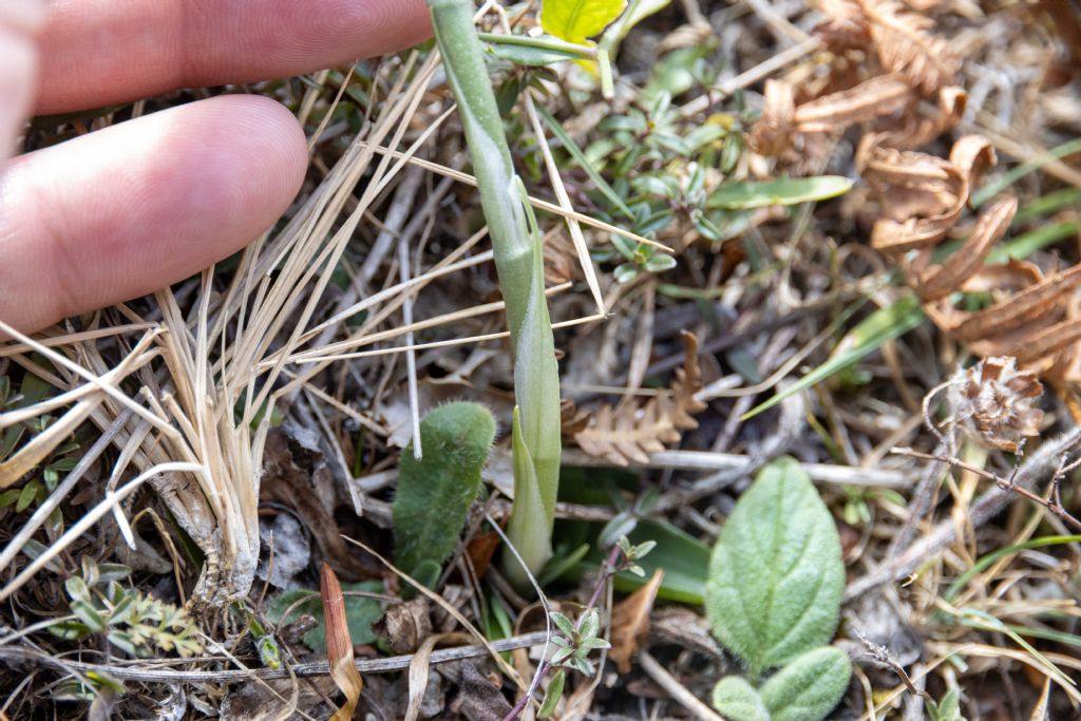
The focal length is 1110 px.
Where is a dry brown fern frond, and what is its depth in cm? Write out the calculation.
Position in the image: (641, 418)
Edges: (583, 450), (701, 385)
Size in the image = √((701 − 583)² + (450 − 385)²) = 135 px
Physical size ≈ 1.4 cm
Depth = focal length × physical size ÷ size in the image = 1110 × 1.4 ÷ 135 = 11.5 cm
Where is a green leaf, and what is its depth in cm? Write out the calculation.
Position in the image: (775, 571)
Edges: (760, 672), (791, 458)
Size in the image = √((791 − 760)² + (672 − 458)²) = 216 px
Physical size ≈ 2.2 cm
Depth = focal length × physical size ÷ size in the image = 1110 × 2.2 ÷ 216 = 11.3 cm
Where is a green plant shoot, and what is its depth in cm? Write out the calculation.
Position in the image: (439, 486)
Edges: (411, 574), (467, 403)
Size in the image = √((467 − 411)² + (574 − 403)²) = 180 px
Physical size ≈ 1.8 cm
Depth = focal length × physical size ÷ size in the image = 1110 × 1.8 ÷ 180 = 11.1 cm
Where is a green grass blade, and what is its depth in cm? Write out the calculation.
Position in the image: (855, 345)
Edges: (743, 418), (917, 304)
Size in the image = √((917 − 743)² + (418 − 304)²) = 208 px
Physical size ≈ 2.4 cm
Depth = focal length × physical size ÷ size in the image = 1110 × 2.4 ÷ 208 = 12.8 cm
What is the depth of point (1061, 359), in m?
0.12
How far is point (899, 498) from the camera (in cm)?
12.1
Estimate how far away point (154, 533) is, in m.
0.10
